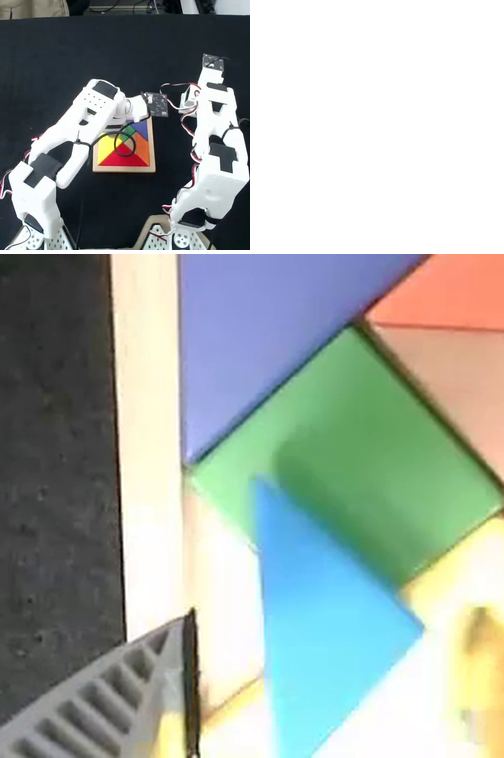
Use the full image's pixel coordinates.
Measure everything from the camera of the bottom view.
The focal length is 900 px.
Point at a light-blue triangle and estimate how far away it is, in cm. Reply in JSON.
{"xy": [324, 620], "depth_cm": 12.5}
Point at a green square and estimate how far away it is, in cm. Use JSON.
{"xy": [353, 461], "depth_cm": 13.6}
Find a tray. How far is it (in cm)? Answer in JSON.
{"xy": [141, 342], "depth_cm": 13.8}
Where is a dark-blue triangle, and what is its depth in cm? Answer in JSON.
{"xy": [304, 265], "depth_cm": 12.8}
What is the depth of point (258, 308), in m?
0.132
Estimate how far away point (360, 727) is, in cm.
15.3
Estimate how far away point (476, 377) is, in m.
0.129
